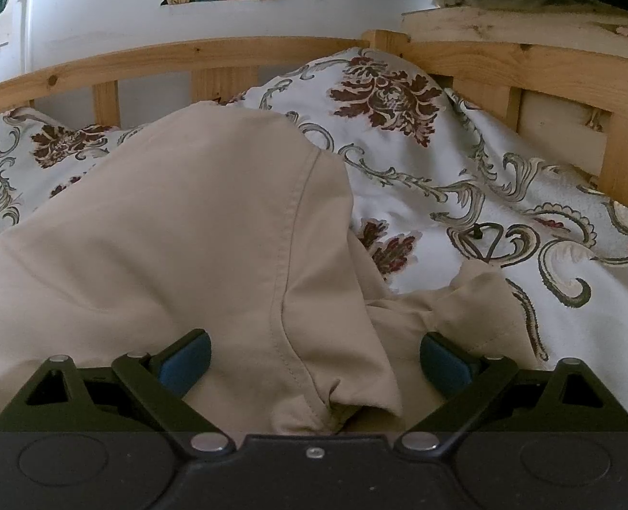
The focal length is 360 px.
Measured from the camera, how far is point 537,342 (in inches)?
5.18

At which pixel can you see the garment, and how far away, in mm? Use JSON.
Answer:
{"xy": [166, 248], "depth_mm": 142}

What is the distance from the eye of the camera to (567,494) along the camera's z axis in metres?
0.03

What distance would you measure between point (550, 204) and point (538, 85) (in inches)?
6.51

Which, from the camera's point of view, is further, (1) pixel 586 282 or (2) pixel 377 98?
(2) pixel 377 98

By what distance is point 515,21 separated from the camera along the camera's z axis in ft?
1.04

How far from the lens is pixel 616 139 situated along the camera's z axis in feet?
0.72

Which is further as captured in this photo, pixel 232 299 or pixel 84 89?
pixel 84 89

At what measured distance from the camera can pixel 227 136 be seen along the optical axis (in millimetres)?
189

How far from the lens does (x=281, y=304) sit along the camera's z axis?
0.462 feet

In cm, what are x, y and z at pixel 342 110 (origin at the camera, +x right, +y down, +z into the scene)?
(3.3, -16.9, 39.4)

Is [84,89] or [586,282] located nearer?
[586,282]

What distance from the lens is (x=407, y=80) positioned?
17.29 inches

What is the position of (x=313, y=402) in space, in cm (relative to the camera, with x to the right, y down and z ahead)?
(0.0, 5.0, 11.4)

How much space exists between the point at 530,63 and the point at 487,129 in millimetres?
97

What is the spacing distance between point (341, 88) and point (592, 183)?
313 mm

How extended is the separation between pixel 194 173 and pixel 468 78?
0.41m

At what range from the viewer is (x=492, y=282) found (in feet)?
0.38
